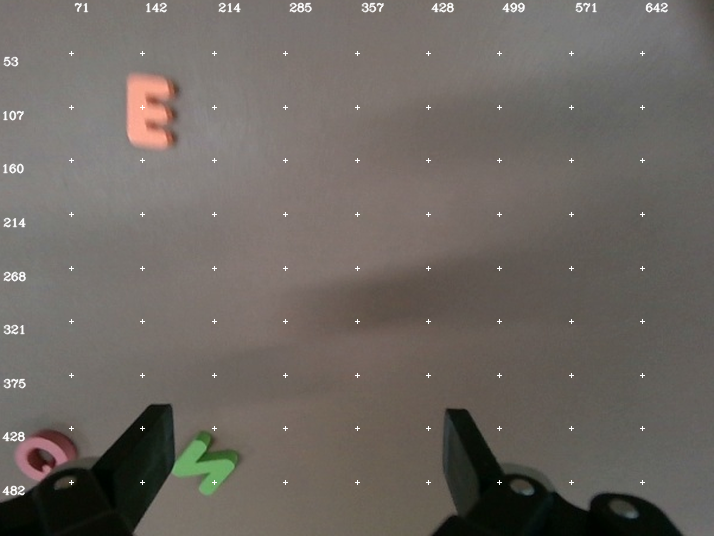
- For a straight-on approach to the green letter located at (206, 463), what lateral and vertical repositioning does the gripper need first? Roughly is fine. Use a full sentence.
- To center the green letter located at (206, 463) on the tool axis, the gripper moves 3 inches left and 3 inches down.
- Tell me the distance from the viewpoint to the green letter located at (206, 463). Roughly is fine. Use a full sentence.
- The distance from the camera to the green letter located at (206, 463) is 11 inches.
